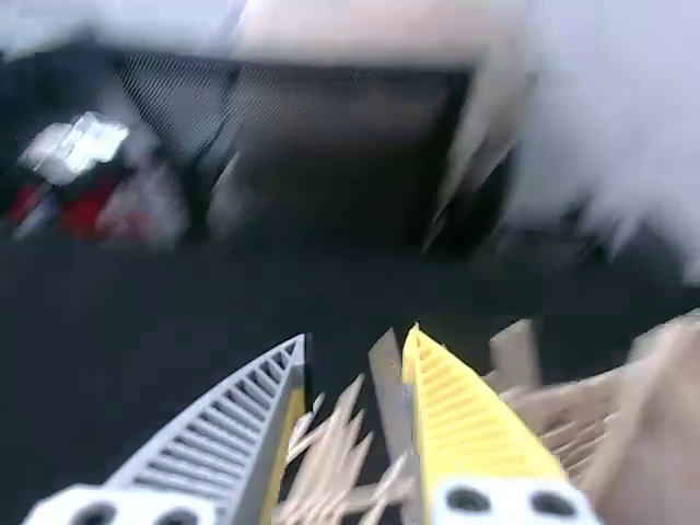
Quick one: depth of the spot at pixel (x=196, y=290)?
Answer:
About 46.7 cm.
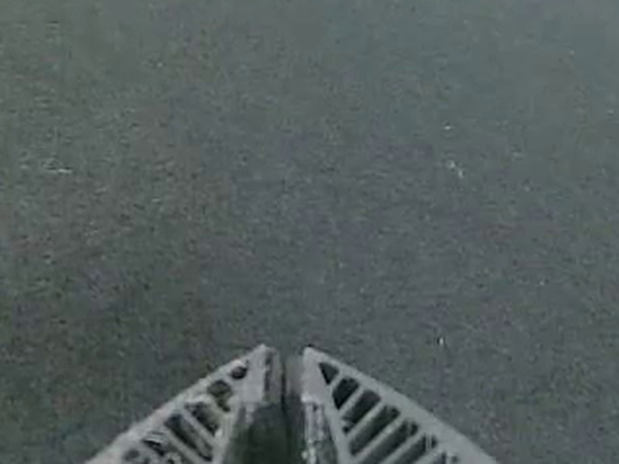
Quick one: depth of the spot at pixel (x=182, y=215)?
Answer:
About 33.8 cm.
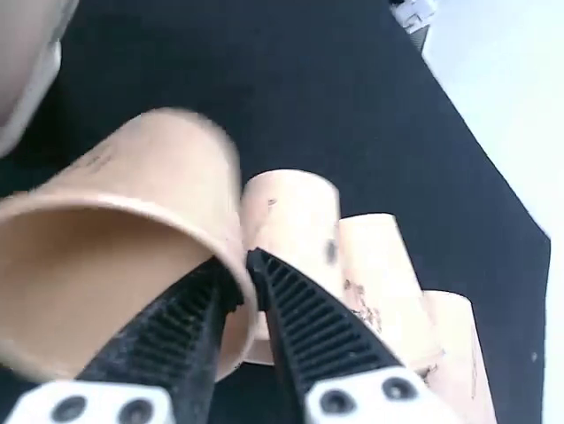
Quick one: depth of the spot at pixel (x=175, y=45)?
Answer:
About 23.5 cm.
